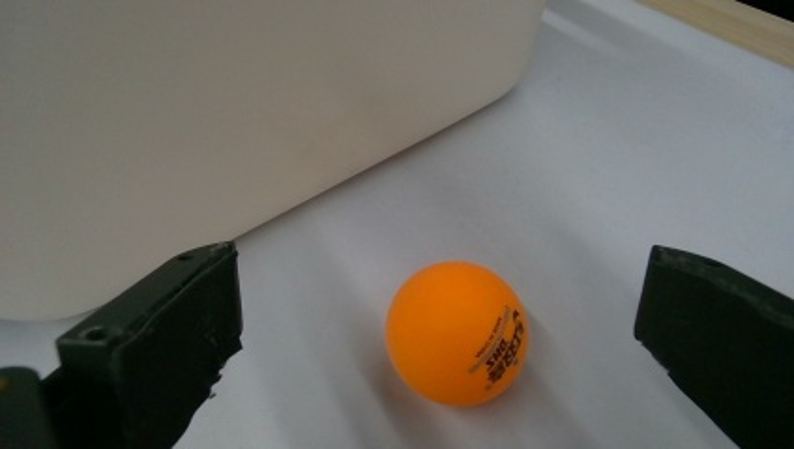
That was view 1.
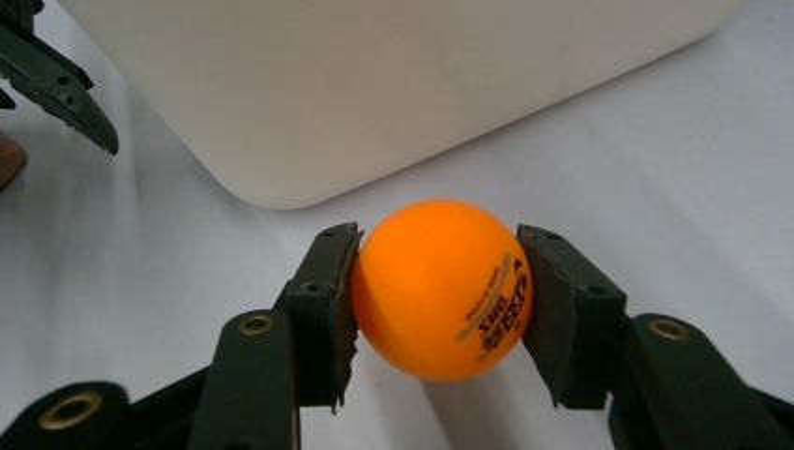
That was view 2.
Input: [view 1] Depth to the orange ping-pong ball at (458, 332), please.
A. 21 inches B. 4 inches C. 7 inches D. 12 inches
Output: B.
